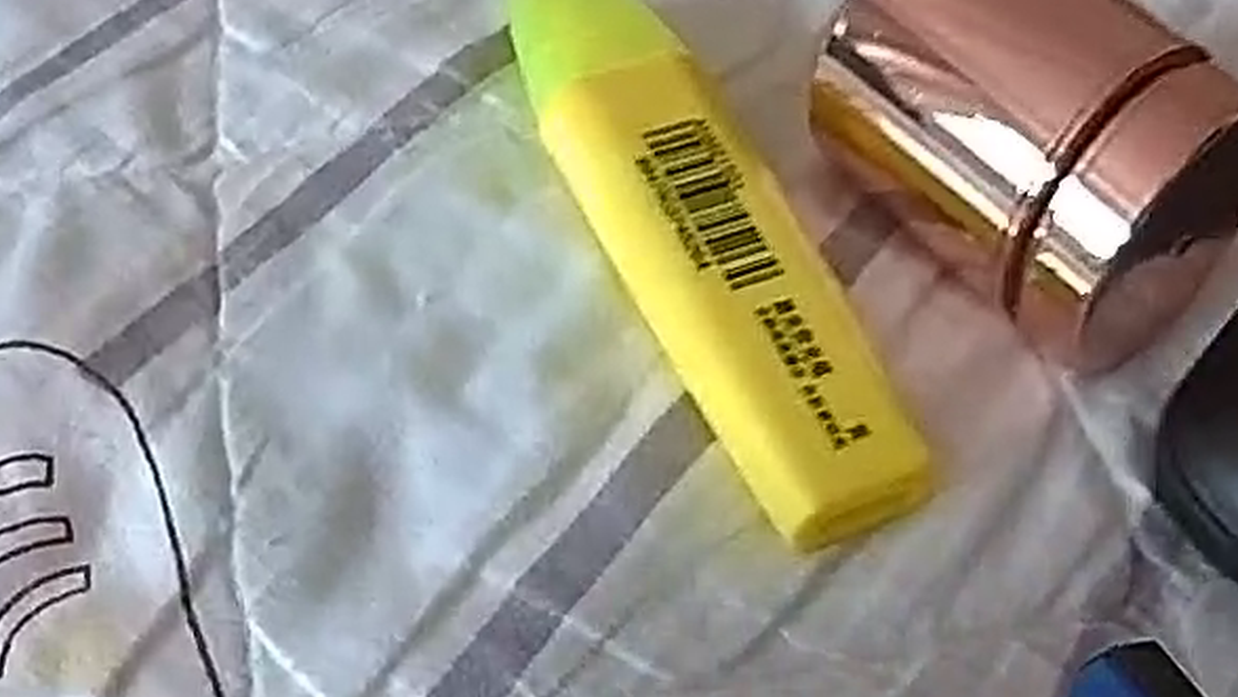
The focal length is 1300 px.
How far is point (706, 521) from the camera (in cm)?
15.2
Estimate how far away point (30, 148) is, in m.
0.203
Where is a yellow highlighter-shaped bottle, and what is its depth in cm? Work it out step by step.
Location: (714, 260)
Edge pixels: (631, 295), (783, 201)
Size in the image = √((783 - 631)² + (295 - 201)²) = 179 px
Physical size ≈ 2.4 cm
Distance from the camera = focal length × physical size / size in the image = 1300 × 2.4 / 179 = 17.4 cm
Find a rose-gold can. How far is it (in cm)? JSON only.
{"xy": [1030, 118], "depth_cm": 15.1}
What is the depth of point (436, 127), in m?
0.201
